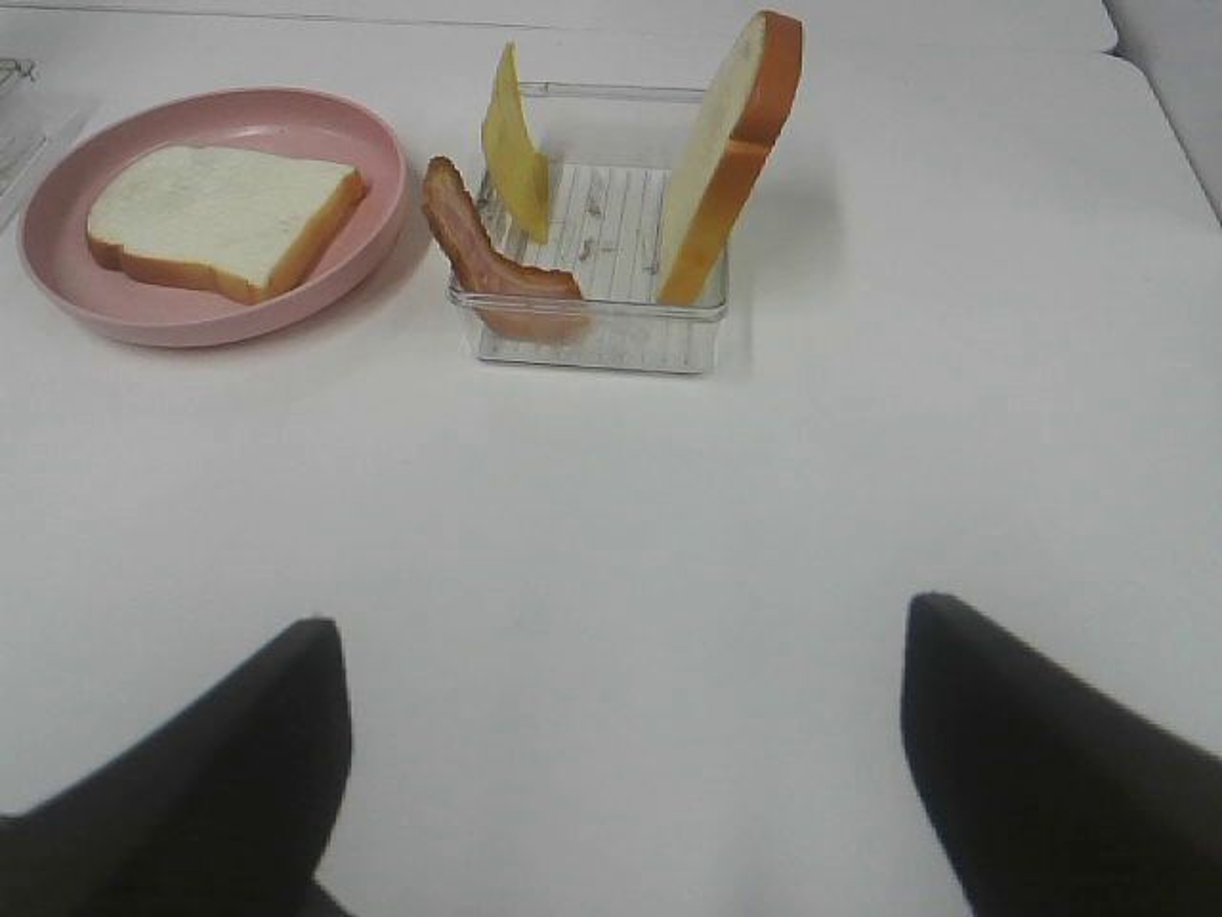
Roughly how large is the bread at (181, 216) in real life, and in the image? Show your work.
Actual size ≈ 13.7 cm
Edges: (93, 204), (331, 238)
Size in pixels = √((331 - 93)² + (238 - 204)²) = 240 px
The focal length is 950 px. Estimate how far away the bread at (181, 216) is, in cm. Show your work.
Depth = focal length · actual size / size in pixels = 950 · 13.7 / 240 = 54.2 cm
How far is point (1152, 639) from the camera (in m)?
0.382
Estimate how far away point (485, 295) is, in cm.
44.9
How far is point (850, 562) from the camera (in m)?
0.406
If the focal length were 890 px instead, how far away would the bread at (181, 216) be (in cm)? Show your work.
Depth = focal length · actual size / size in pixels = 890 · 13.7 / 240 = 50.8 cm
